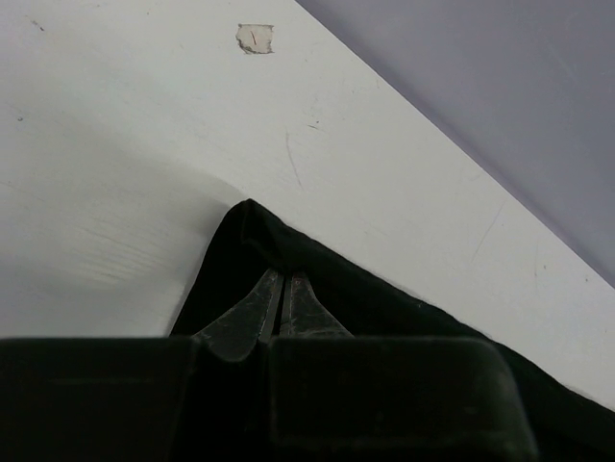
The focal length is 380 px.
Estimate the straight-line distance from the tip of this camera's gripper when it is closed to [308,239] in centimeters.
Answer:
10.3

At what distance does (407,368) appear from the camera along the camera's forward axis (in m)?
0.032

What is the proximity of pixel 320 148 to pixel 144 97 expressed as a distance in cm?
12.0

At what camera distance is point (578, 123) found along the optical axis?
1.015 ft

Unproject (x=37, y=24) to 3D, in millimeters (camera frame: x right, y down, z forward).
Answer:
(-130, -104, 186)

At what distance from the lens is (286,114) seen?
0.854 ft

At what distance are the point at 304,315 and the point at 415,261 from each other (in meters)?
0.238

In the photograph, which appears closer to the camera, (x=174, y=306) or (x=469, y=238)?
(x=174, y=306)

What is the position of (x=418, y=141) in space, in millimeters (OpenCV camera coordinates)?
(105, -83, 333)

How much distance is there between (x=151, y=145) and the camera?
8.20 inches

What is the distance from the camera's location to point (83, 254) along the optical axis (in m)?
0.184

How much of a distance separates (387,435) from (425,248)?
1.014 feet

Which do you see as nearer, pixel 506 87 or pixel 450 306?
pixel 506 87

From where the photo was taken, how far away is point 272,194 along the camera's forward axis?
24.6 centimetres

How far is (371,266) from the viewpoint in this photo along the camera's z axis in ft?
0.936

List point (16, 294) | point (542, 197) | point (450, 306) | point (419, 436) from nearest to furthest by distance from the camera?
1. point (419, 436)
2. point (16, 294)
3. point (450, 306)
4. point (542, 197)

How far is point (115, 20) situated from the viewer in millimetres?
206

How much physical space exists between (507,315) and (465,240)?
0.096 metres

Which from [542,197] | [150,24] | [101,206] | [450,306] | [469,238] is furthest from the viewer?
[542,197]

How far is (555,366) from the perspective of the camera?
41.8 cm

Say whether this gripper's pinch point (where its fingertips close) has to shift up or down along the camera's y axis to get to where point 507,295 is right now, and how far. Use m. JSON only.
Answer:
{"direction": "down", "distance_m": 0.046}

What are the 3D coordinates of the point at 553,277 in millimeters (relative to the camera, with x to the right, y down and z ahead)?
(296, 50, 438)

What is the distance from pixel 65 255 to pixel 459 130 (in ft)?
1.100

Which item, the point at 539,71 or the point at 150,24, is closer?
the point at 150,24

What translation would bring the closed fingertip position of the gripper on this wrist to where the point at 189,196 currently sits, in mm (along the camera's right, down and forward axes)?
(-58, -38, 67)

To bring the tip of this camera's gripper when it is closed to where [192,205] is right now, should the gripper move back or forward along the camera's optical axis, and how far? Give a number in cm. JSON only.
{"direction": "forward", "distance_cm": 6.7}

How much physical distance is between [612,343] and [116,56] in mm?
652
